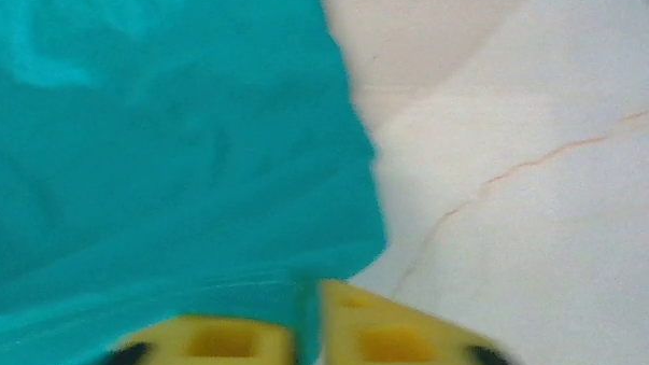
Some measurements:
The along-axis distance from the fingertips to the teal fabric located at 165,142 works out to 15.6cm.
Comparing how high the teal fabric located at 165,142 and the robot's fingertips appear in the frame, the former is higher.
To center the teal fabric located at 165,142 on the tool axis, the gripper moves 8.5cm left and 3.8cm down.
